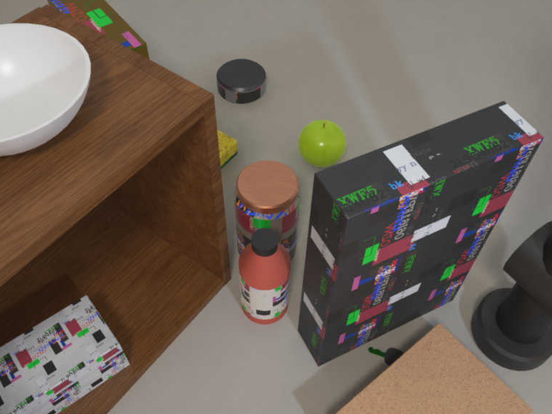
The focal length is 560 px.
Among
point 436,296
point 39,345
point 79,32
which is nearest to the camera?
point 79,32

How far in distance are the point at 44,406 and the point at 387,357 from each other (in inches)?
15.61

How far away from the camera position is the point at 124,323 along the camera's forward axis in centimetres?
70.3

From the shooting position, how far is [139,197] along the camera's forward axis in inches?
28.87

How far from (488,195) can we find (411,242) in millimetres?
87

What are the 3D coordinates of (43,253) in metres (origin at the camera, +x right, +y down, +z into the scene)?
(-0.315, 0.063, 0.763)

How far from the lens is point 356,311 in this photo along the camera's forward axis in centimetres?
60.9

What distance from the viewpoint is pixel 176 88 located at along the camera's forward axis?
506 mm

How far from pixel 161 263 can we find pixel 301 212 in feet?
0.71

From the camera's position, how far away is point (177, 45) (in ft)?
3.49

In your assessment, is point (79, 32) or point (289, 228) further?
point (289, 228)

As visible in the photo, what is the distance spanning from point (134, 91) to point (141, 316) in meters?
0.32

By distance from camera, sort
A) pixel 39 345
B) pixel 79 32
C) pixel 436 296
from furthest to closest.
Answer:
pixel 436 296 → pixel 39 345 → pixel 79 32

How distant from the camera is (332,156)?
2.765 feet

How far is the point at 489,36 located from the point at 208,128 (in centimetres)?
78.7

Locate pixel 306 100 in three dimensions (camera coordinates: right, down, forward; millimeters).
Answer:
(52, -184, 977)

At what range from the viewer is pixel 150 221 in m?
0.76

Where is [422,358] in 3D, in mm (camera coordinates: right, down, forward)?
(164, 170, 634)

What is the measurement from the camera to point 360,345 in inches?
27.72

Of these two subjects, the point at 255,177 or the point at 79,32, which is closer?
the point at 79,32

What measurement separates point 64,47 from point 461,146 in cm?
35.3

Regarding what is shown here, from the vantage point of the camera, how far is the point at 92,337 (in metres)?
0.63
